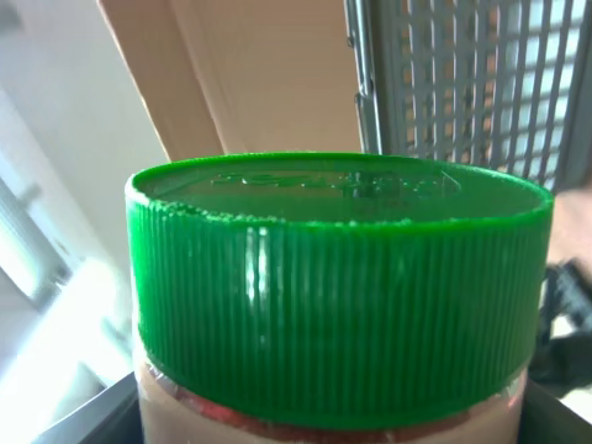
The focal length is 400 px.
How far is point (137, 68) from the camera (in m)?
0.87
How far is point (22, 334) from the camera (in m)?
2.25
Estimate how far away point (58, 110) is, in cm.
238.4
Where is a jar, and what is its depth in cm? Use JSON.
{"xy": [339, 269], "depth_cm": 5.1}
